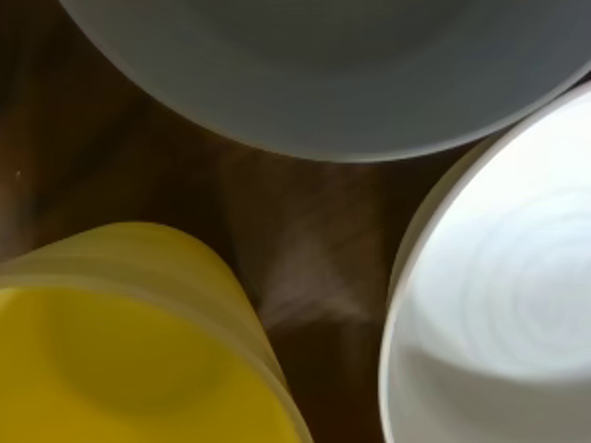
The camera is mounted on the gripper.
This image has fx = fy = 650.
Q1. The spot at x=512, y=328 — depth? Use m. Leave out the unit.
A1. 0.175

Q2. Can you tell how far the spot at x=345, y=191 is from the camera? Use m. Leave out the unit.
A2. 0.166

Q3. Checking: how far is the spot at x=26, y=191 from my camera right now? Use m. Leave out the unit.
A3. 0.159

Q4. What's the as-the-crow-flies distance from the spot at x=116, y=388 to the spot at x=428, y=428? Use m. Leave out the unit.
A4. 0.082

